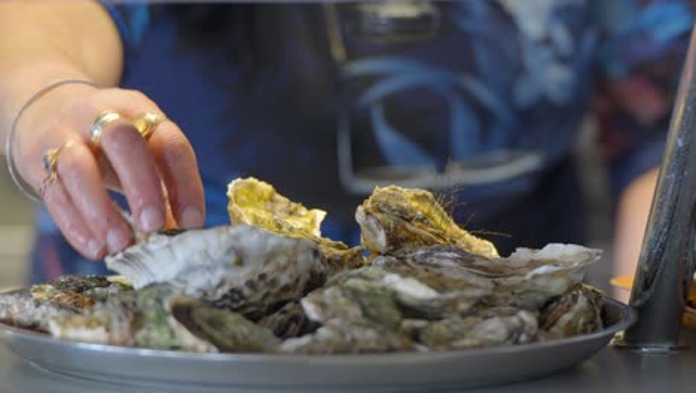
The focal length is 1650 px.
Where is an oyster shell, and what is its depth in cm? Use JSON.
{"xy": [498, 271], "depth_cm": 81.0}
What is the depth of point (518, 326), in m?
0.747
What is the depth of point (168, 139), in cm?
93.4
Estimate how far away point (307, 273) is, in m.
0.774
